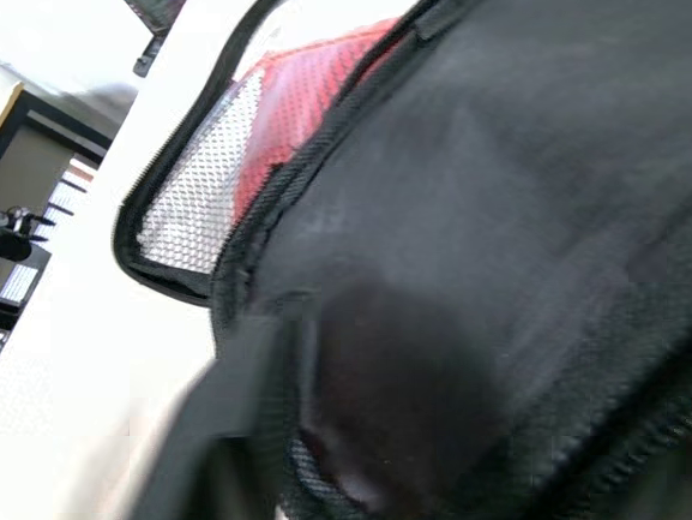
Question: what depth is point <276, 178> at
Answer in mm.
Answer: 136 mm.

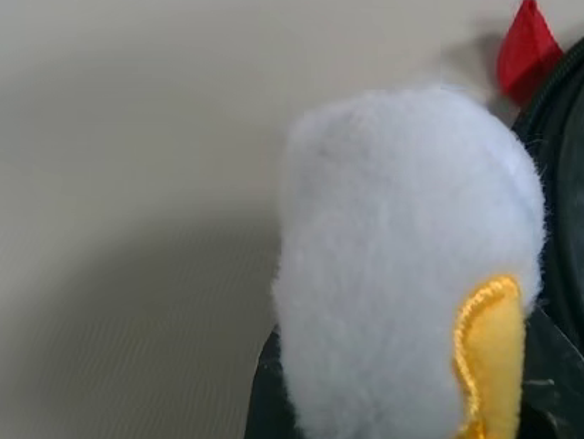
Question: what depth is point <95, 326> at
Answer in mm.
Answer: 106 mm.

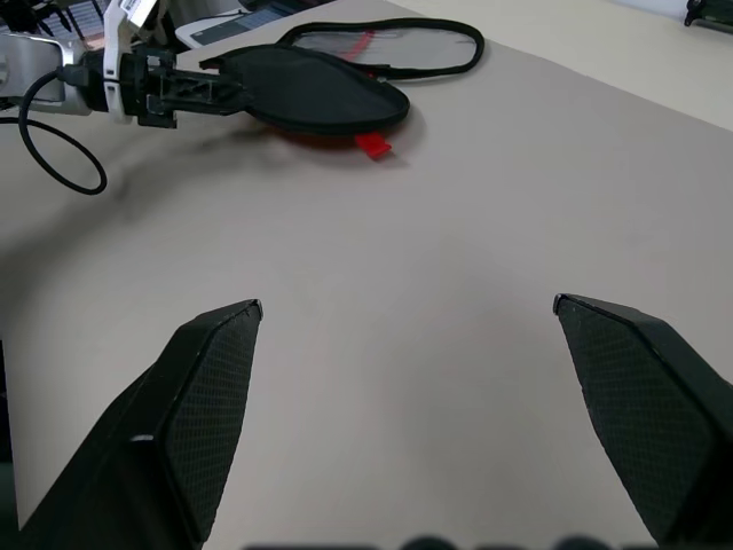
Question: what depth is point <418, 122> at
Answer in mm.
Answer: 455 mm.

